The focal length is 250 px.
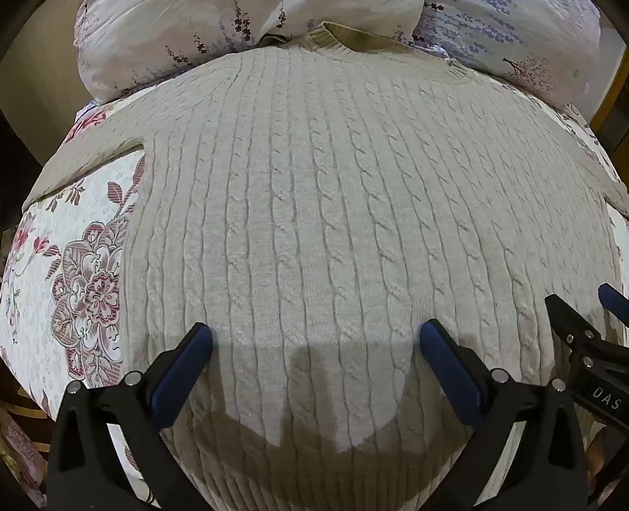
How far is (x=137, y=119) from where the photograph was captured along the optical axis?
0.680 feet

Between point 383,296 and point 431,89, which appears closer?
point 383,296

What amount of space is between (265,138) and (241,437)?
0.653 feet

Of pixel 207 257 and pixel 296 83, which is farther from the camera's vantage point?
pixel 296 83

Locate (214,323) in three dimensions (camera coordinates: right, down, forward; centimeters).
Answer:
(-5.4, 3.6, 12.2)

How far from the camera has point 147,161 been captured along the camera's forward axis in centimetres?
17.6

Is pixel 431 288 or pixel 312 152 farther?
pixel 312 152

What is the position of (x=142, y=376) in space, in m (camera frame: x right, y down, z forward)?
(-0.063, 0.044, 0.067)

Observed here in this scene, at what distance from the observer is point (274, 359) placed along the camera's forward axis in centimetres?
11.5

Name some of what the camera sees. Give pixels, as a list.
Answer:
- bed (75, 251)

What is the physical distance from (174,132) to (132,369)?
204mm

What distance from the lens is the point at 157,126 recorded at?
0.643 ft

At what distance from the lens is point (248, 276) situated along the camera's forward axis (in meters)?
0.132

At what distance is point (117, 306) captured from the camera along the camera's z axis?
4.94 inches

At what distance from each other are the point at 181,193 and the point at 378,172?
0.140m

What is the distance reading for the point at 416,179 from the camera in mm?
153

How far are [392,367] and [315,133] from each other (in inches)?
6.56

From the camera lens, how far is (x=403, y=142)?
0.554ft
